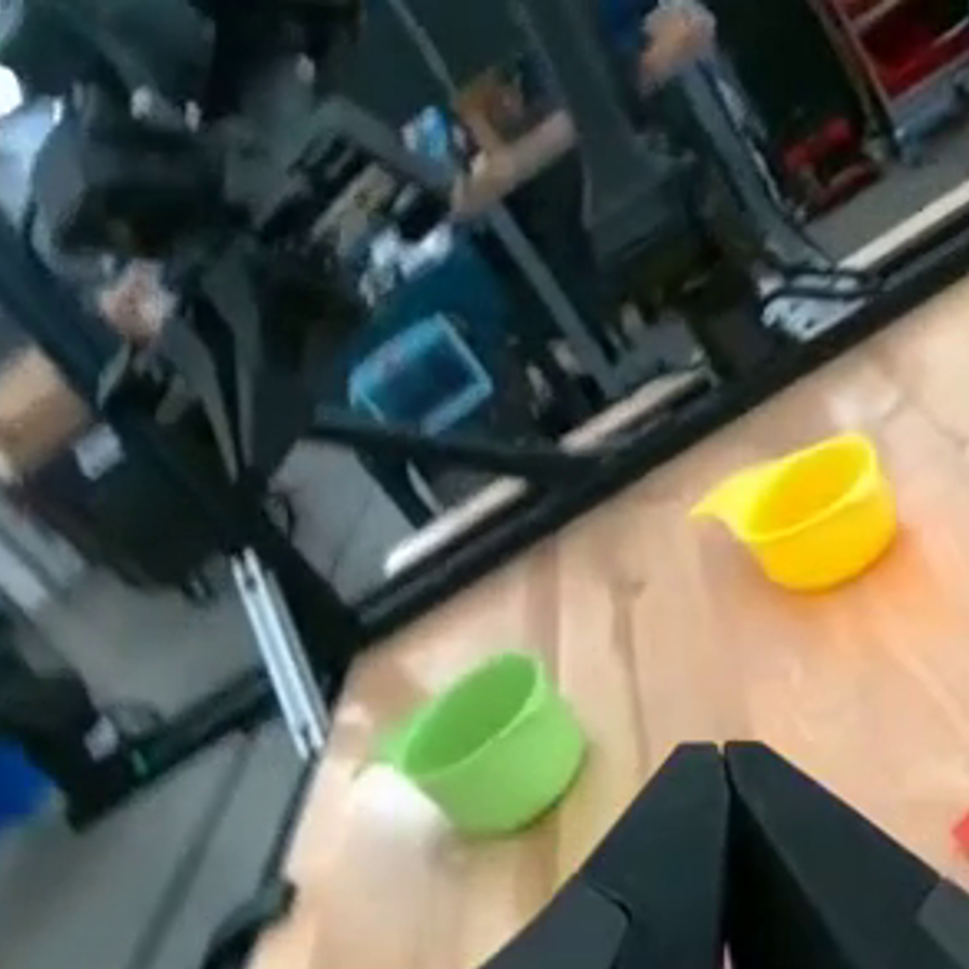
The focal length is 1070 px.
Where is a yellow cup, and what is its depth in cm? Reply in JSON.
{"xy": [798, 507], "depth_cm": 48.8}
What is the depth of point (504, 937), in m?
0.407
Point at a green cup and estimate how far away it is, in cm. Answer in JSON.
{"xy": [454, 745], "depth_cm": 49.4}
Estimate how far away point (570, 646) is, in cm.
56.7
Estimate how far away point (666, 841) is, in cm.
8.0
